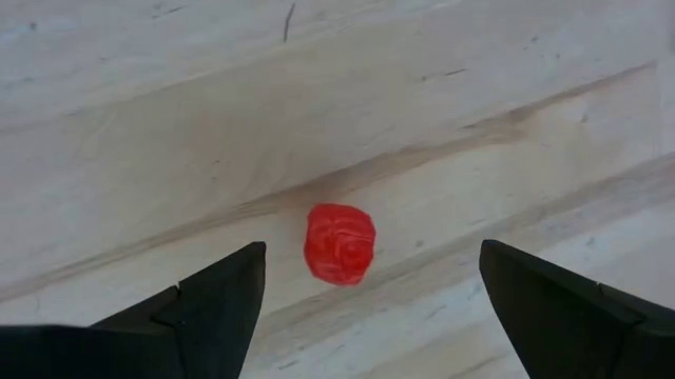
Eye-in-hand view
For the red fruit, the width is 0.024 meters.
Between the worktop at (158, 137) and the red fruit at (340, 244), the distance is 0.073 meters.
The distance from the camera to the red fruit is 0.114 meters.
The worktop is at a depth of 0.117 meters.
